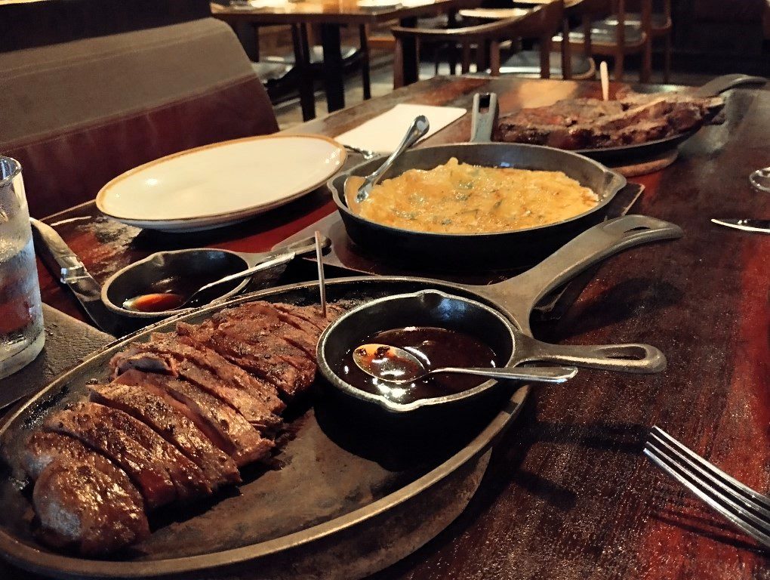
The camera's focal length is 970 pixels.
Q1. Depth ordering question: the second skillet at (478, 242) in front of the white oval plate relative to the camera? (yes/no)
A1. Yes.

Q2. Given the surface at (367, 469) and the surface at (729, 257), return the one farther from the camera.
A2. The surface at (729, 257).

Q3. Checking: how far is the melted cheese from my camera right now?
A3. 75.9 centimeters.

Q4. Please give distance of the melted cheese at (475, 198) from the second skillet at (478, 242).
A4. 11.2 centimeters.

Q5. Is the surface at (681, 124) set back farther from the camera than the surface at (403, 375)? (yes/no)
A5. Yes.

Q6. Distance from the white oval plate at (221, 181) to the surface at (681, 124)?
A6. 42.3 centimeters.

